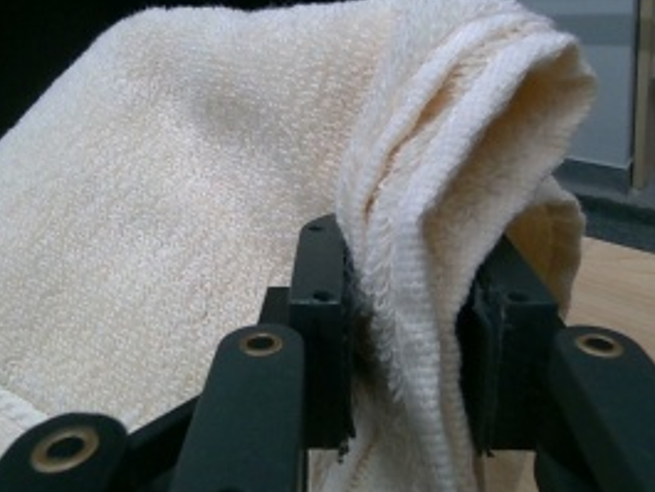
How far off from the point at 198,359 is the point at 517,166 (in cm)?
7.4

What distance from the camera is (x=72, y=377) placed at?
0.117 metres

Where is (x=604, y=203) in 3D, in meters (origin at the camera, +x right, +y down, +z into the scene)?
(0.753, -0.114, 1.422)

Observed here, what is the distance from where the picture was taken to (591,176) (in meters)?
1.468

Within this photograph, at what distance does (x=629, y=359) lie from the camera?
0.065m

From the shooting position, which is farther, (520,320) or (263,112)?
(263,112)

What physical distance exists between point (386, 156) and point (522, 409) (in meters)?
0.042

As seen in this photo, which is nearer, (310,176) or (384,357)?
(384,357)

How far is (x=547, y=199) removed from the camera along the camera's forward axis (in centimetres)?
9.4

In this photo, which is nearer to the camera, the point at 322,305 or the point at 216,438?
the point at 216,438

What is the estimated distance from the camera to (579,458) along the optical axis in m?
0.064

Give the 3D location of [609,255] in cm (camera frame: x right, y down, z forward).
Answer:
(24.6, 0.9, 45.8)

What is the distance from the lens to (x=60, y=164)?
14.2cm

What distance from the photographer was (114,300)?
124mm

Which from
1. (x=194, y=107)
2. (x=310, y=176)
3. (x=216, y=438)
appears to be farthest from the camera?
(x=194, y=107)

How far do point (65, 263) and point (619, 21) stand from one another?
1.391 meters

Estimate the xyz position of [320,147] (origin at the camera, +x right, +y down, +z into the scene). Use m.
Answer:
(-0.001, -0.019, 0.105)

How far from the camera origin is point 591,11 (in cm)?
120.4

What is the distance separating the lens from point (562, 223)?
0.098 metres

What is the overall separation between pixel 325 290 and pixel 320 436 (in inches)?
0.89

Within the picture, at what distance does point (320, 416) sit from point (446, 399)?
1.9 centimetres

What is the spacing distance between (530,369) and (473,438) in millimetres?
16

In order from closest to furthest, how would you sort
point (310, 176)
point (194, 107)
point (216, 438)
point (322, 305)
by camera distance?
point (216, 438)
point (322, 305)
point (310, 176)
point (194, 107)
